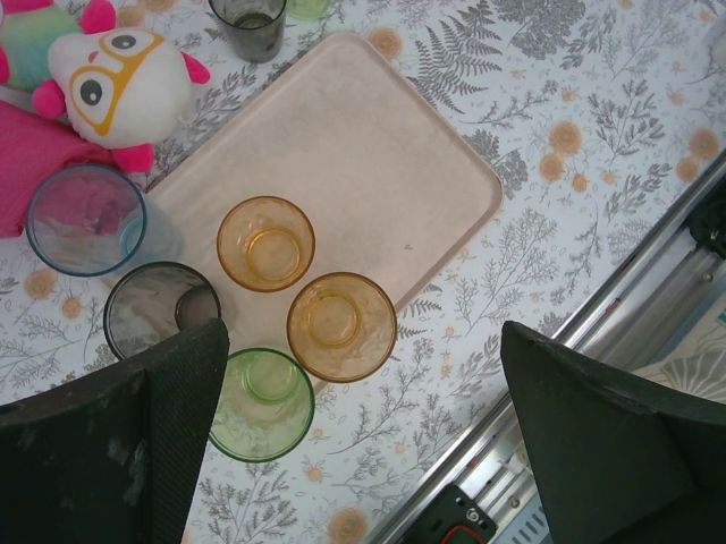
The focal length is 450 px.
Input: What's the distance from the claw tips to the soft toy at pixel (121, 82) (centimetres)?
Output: I'd put it at 36.6 centimetres.
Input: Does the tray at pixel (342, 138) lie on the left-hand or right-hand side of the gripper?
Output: It's left for the tray at pixel (342, 138).
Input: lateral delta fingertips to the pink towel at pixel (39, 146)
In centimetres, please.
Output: 28.9 centimetres to the left to line up with the pink towel at pixel (39, 146).
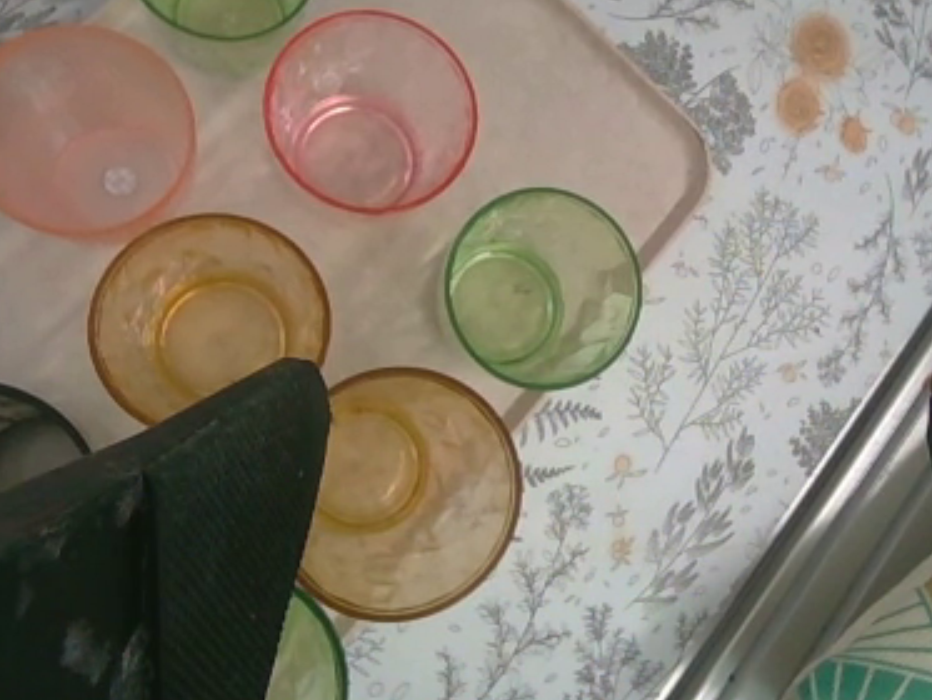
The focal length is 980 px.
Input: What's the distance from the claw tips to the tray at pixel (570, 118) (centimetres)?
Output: I'd put it at 37.4 centimetres.
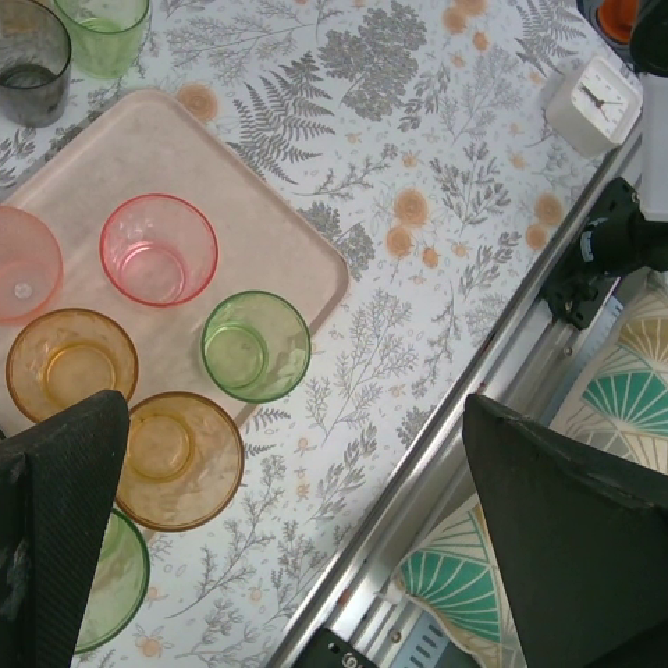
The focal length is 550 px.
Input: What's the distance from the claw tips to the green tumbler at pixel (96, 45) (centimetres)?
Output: I'd put it at 41.8 centimetres.
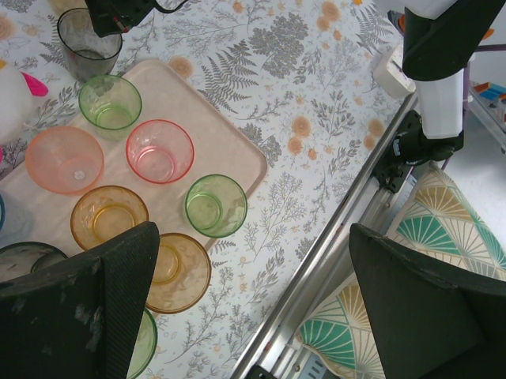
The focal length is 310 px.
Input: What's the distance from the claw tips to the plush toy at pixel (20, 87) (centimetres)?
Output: I'd put it at 38.6 centimetres.
